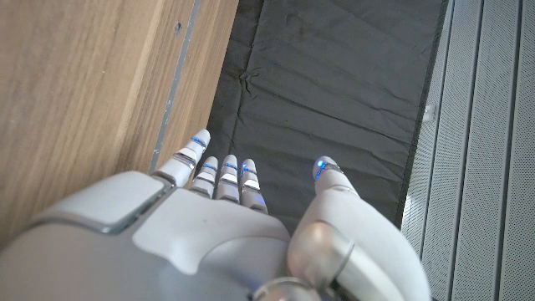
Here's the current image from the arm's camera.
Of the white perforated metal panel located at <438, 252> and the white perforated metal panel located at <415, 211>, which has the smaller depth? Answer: the white perforated metal panel located at <438, 252>
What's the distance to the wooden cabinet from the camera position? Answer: 13.1 cm
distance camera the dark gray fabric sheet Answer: 69.9 cm
